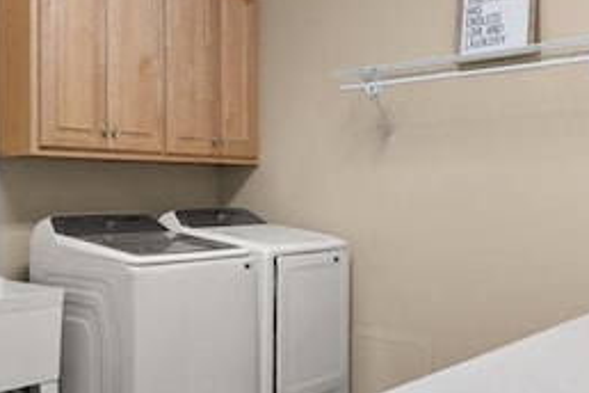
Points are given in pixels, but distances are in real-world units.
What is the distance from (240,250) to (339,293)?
2.15 feet

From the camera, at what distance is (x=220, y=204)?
3.99 m

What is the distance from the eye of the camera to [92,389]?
2555mm

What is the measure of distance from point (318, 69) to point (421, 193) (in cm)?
77

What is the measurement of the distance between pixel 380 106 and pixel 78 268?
1539 millimetres

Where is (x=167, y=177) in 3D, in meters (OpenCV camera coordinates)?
(-0.64, -0.10, 3.66)

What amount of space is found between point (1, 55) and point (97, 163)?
27.8 inches

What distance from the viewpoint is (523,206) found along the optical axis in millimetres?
3086

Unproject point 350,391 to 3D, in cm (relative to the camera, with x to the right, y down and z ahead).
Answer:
(23, 89, 349)

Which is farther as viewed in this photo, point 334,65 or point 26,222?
point 334,65

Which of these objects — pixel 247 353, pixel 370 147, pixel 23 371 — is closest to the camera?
pixel 23 371

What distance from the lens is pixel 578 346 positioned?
151 cm

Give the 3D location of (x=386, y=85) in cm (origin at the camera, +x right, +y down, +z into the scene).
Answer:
(38, -48, 337)

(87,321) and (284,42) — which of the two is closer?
(87,321)

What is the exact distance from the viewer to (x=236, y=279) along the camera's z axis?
9.22 ft

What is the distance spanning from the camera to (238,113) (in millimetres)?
3660

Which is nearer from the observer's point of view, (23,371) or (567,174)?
(23,371)

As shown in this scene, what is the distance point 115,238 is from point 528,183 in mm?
1608

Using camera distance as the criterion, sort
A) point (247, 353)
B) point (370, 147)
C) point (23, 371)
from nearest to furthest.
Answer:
point (23, 371)
point (247, 353)
point (370, 147)

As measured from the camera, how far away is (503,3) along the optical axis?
3.12 m

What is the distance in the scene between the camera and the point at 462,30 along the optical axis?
319 cm

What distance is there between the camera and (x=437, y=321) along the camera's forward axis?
3.28 metres

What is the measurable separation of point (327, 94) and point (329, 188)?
0.44m
